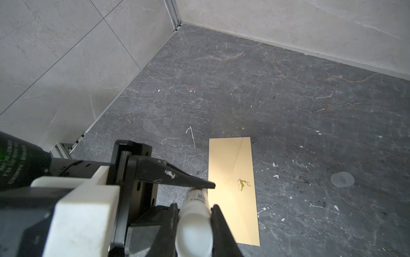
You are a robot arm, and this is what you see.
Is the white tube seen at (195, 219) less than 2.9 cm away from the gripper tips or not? Yep
